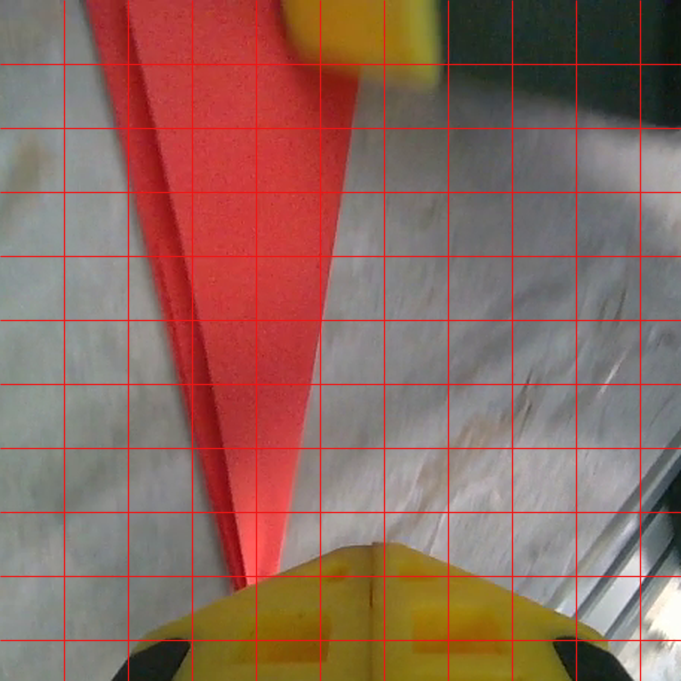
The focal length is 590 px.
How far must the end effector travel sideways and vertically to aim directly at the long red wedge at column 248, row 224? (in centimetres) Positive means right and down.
(-2.4, -4.5)

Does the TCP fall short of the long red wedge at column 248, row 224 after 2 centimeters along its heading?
yes

